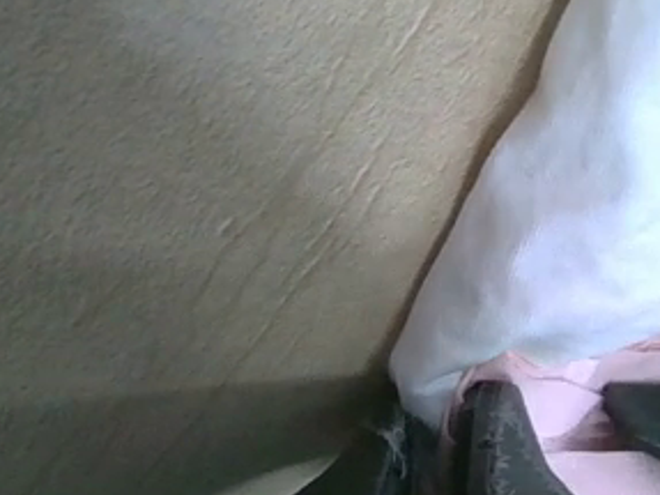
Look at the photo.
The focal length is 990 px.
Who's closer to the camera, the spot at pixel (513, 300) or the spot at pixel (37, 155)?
the spot at pixel (37, 155)
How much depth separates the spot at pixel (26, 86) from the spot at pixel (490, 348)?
about 4.8 cm
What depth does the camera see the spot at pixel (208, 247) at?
about 11.0 cm
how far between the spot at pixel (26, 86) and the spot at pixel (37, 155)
about 0.7 cm
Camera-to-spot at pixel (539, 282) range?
about 12.9 cm
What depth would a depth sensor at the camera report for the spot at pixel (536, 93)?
about 12.3 cm
